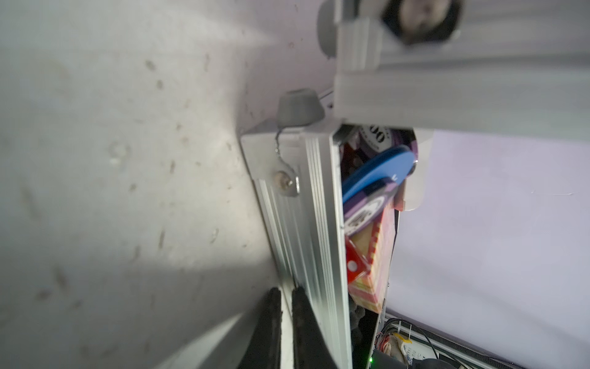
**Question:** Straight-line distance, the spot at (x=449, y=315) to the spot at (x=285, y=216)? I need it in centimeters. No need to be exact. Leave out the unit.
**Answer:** 73

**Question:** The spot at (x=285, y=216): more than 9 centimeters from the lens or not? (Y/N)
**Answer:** N

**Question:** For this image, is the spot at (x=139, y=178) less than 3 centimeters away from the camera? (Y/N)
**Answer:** N

